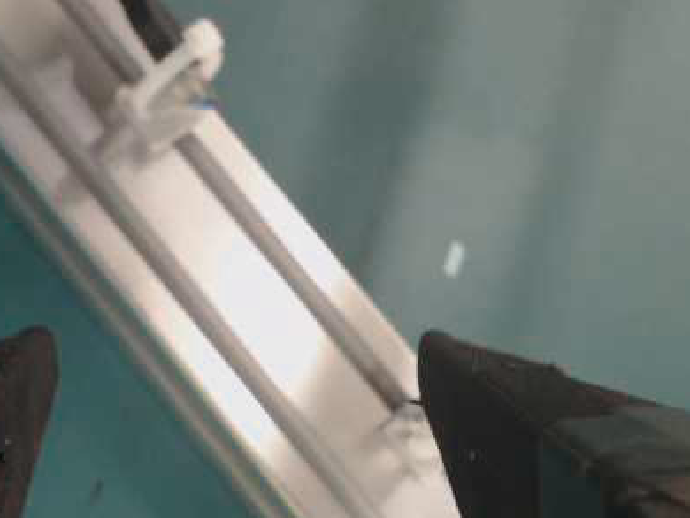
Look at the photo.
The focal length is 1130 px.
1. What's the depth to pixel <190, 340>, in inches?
11.8 in
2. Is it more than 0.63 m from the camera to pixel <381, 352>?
No
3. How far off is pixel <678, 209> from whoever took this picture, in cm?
41.8 cm
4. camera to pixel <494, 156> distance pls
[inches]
15.6 in
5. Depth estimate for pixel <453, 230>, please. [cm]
37.9 cm
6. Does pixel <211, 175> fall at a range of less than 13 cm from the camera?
No
